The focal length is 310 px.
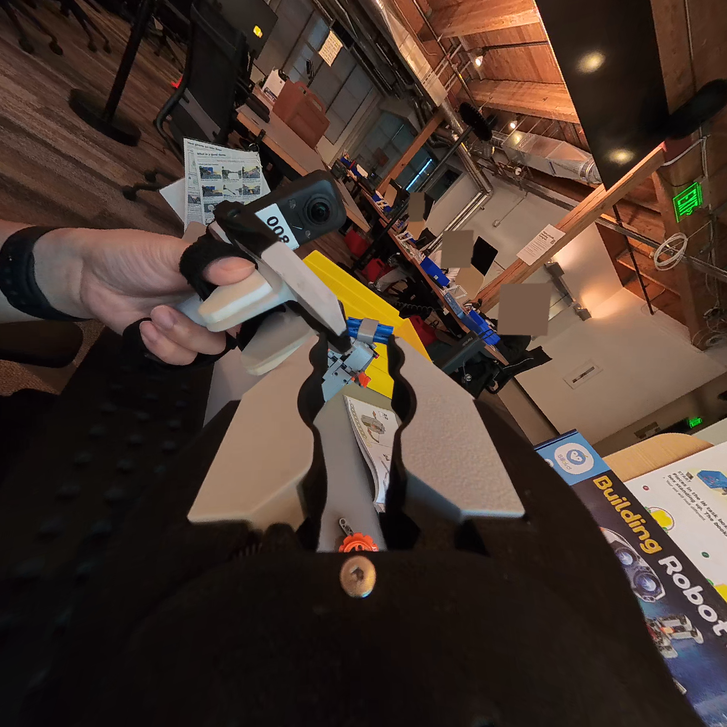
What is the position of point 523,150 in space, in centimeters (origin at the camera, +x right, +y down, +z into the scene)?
(236.9, -314.9, 452.9)

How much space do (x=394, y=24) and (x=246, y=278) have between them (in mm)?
7065

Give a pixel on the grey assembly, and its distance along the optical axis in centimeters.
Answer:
(345, 366), 41.3 centimeters

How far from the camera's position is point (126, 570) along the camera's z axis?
0.06 m

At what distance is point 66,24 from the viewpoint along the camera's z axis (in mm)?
2766

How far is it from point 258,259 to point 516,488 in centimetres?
15.9

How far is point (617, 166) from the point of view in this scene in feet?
9.47

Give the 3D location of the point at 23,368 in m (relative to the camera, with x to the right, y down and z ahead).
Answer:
(-0.949, 0.012, 0.857)

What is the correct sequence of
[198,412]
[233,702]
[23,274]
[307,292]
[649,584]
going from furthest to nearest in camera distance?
[649,584], [198,412], [23,274], [307,292], [233,702]

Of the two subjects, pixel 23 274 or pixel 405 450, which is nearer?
pixel 405 450

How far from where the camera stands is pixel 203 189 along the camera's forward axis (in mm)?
1289

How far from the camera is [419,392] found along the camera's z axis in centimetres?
9.6

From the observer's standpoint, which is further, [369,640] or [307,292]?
[307,292]

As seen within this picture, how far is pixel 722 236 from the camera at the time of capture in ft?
12.12

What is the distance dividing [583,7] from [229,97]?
2500 mm

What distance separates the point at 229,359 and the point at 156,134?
328.1 cm

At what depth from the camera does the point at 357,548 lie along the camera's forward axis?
0.30 metres

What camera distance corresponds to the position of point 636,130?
2.69 m
